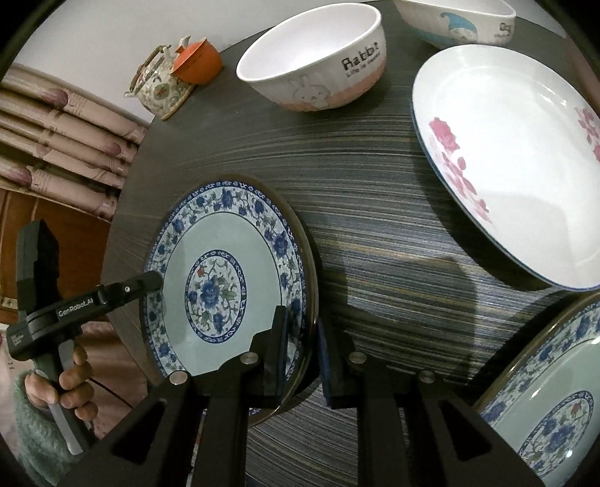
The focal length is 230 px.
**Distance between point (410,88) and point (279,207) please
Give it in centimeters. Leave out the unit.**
13.5

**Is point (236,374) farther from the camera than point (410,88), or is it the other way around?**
point (410,88)

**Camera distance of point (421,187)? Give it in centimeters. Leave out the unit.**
11.4

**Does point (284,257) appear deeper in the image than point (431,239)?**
Yep.

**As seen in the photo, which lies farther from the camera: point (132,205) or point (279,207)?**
point (132,205)

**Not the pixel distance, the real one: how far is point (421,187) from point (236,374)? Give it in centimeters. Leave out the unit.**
12.7

